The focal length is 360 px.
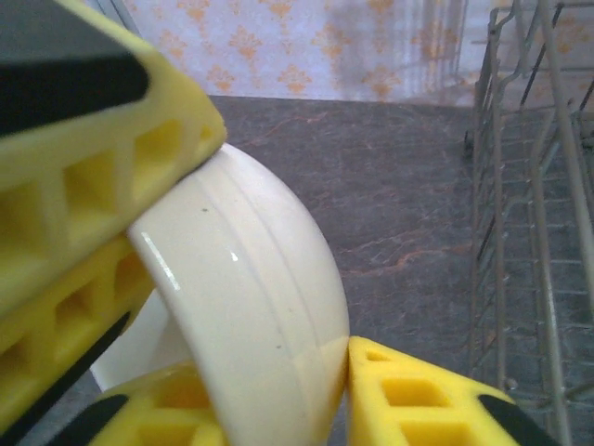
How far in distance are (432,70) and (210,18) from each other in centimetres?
34.6

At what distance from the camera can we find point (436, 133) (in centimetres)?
51.1

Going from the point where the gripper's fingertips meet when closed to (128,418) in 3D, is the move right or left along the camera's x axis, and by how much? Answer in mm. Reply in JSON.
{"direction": "left", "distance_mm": 28}

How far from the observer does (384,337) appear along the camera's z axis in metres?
0.36

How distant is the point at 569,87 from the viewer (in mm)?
467

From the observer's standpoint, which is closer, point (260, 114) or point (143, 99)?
point (143, 99)

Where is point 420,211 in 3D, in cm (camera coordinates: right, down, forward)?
(14.4, -1.0, 43.5)

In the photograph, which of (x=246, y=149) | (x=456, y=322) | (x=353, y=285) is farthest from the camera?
(x=246, y=149)

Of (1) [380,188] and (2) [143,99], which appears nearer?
(2) [143,99]

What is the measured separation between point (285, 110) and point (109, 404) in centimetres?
59.1

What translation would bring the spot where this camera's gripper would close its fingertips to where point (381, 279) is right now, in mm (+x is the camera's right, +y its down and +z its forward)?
(88, 29, 300)

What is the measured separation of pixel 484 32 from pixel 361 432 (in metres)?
0.52

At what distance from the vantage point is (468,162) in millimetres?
468

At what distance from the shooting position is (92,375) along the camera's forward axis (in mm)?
390

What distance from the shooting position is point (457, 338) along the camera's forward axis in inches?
13.45

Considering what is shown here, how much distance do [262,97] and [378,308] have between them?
43.9 cm

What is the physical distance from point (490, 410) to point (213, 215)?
57 millimetres

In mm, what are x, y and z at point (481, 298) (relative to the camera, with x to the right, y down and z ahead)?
(180, 78, 359)

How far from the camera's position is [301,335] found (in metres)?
0.07

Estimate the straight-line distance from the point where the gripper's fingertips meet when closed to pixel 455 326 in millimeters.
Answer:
303

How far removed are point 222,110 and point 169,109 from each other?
0.63 m

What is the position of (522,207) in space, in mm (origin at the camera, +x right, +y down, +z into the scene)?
(254, -14, 413)

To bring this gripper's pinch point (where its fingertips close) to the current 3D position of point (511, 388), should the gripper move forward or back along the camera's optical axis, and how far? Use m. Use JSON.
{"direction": "forward", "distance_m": 0.202}

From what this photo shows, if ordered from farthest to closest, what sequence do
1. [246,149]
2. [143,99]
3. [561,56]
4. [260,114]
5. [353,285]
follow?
1. [260,114]
2. [246,149]
3. [561,56]
4. [353,285]
5. [143,99]

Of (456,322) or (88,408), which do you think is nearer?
(88,408)

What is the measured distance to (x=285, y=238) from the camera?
0.07m

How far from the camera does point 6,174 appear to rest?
0.110 feet
